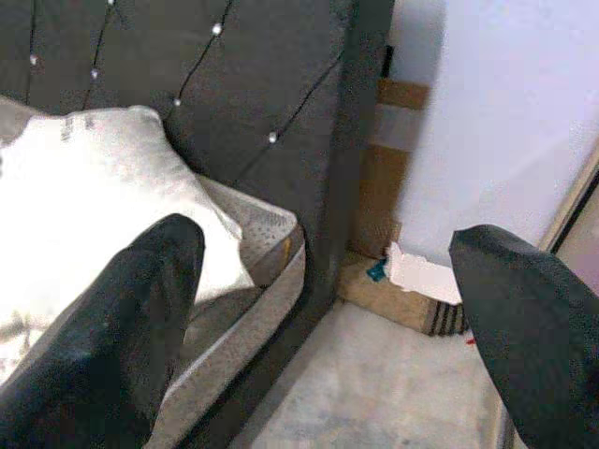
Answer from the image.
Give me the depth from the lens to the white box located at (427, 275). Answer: About 113.6cm.
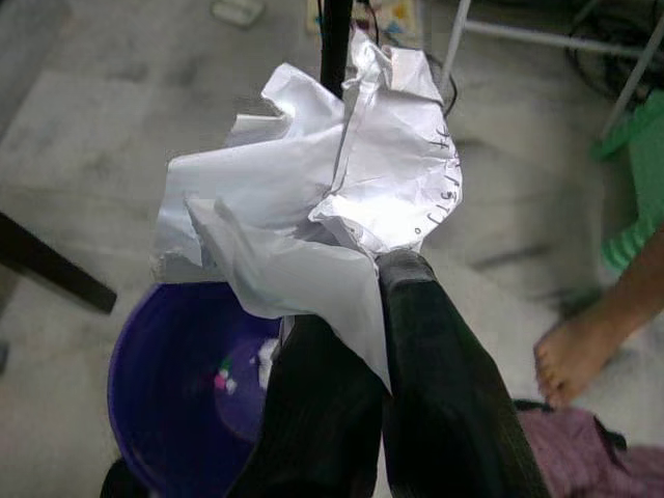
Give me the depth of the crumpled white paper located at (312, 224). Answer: About 9.8cm.
